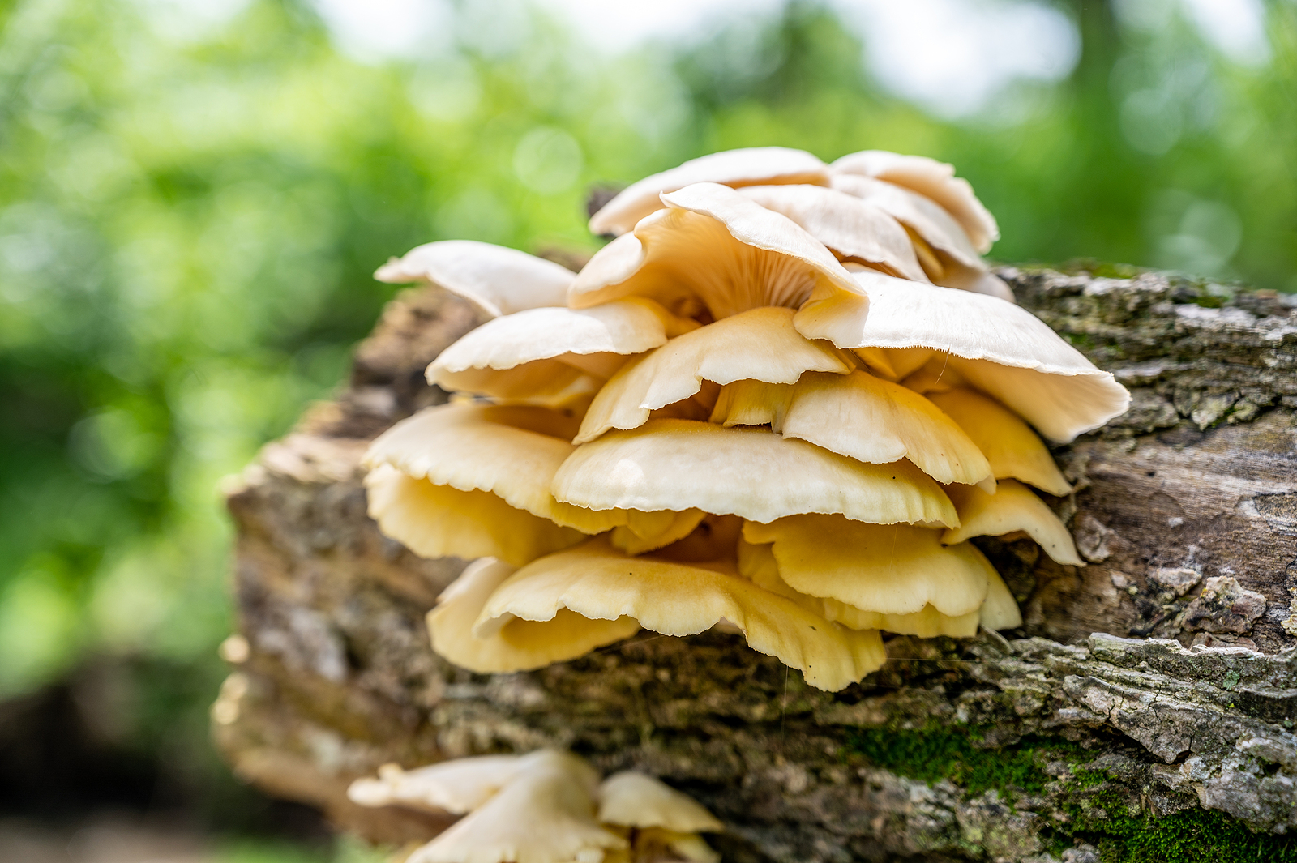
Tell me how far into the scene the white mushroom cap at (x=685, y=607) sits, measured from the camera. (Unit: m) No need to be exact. about 0.20 meters
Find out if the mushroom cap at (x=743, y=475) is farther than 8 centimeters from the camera yes
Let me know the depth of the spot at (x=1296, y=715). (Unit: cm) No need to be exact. about 20 centimeters
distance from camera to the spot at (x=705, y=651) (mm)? about 273 millimeters
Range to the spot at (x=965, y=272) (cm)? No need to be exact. about 26 centimeters
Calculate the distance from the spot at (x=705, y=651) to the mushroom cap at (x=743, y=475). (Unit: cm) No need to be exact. about 11 centimeters
